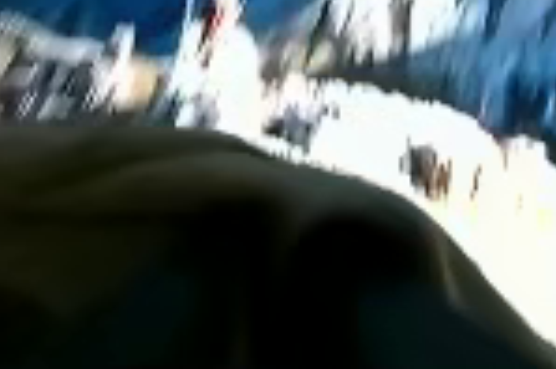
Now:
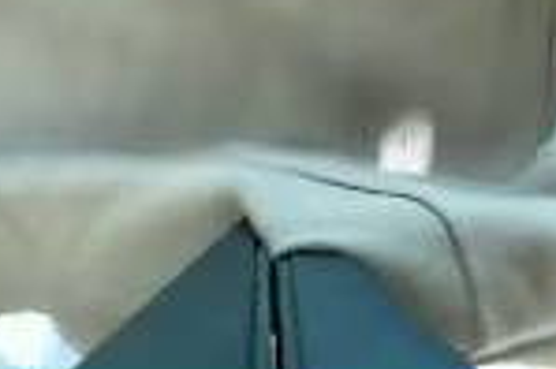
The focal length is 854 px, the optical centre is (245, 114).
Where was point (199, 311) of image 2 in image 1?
on the gripper
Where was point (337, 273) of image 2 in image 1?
on the gripper
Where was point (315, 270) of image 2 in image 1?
on the gripper
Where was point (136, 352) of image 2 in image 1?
on the gripper
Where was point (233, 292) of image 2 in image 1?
on the gripper
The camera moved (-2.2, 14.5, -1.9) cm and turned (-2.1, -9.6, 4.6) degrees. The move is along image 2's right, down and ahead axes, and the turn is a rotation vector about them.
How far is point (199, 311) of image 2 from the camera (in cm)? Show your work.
Match in image 1: it moves with the camera, so can't triangulate
Depth by eye ≈ 11.9 cm
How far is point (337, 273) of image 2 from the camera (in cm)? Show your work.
Match in image 1: it moves with the camera, so can't triangulate
Depth by eye ≈ 13.3 cm
